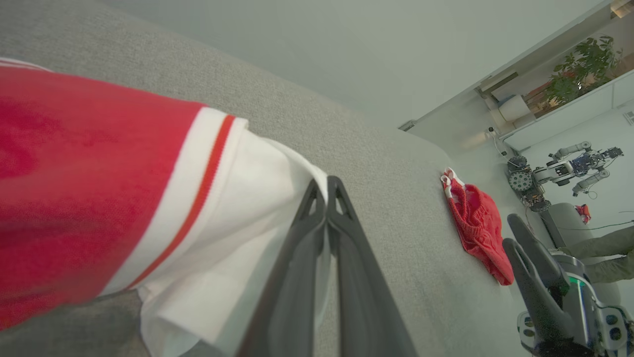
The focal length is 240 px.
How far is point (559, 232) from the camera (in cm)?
245.9
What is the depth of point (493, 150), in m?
3.118
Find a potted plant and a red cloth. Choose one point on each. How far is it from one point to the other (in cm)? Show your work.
Potted plant: pixel (566, 82), depth: about 358.5 cm
Red cloth: pixel (472, 205), depth: about 38.5 cm
Gap across the image: about 396.2 cm
Depth gap = 358.5 - 38.5 = 320.0 cm
Total distance = sqrt(gap across the image^2 + depth gap^2) = sqrt(396.2^2 + 320.0^2) = 509.3 cm
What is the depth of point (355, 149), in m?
0.292
